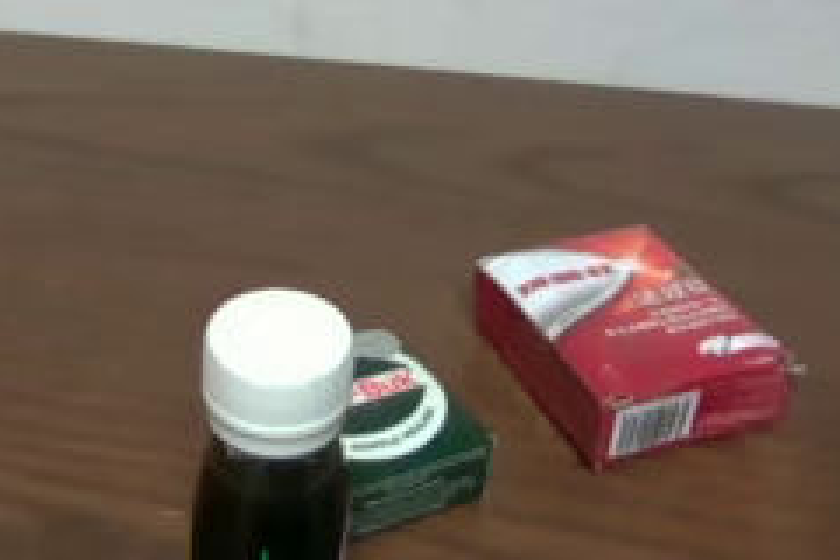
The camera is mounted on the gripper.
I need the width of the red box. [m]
0.076 meters

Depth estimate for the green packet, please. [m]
0.324 meters

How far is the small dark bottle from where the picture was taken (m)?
0.215 meters

